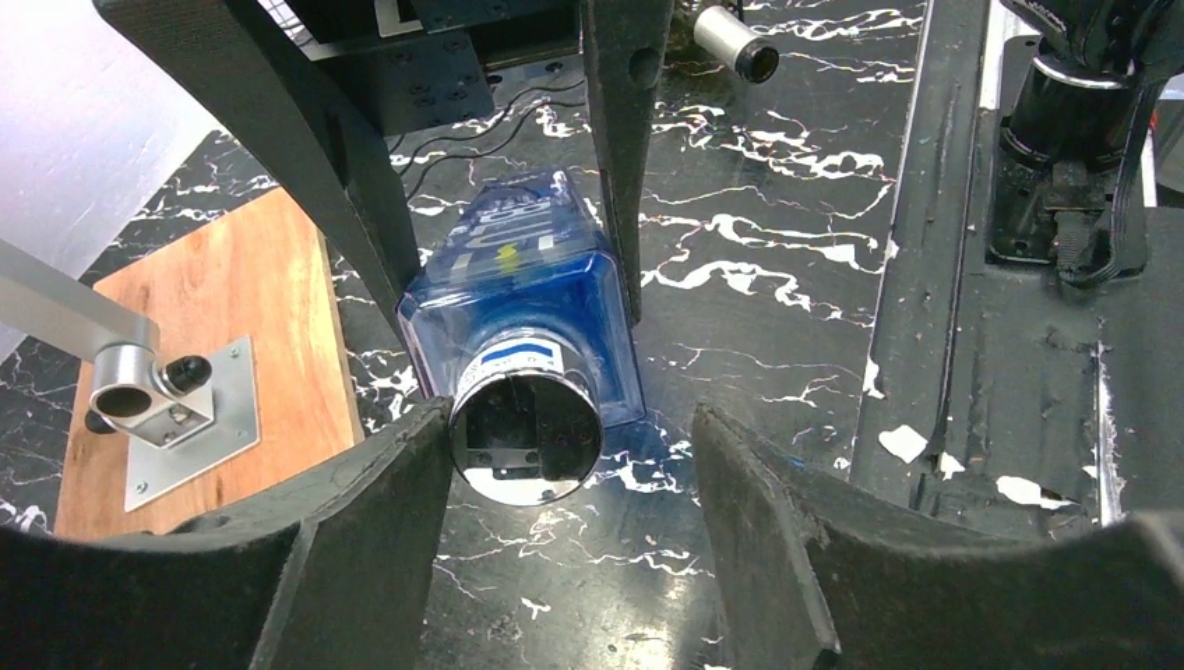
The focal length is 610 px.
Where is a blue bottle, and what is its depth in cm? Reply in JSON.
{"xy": [511, 307], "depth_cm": 15.3}
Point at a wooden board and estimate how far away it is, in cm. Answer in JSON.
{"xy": [236, 282], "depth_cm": 49.2}
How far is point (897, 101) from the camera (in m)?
0.424
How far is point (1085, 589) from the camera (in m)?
0.037
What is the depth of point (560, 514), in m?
0.327
